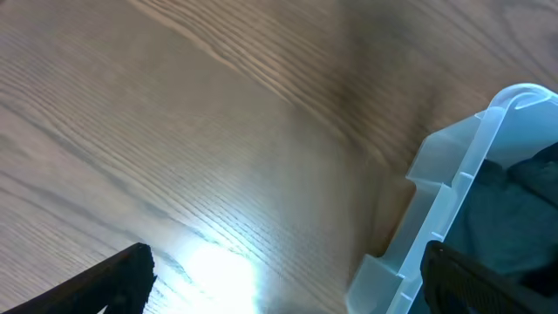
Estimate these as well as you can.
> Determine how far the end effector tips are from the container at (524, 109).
About 251 mm.
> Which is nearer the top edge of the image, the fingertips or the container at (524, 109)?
The container at (524, 109).
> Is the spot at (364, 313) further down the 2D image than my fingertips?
Yes.
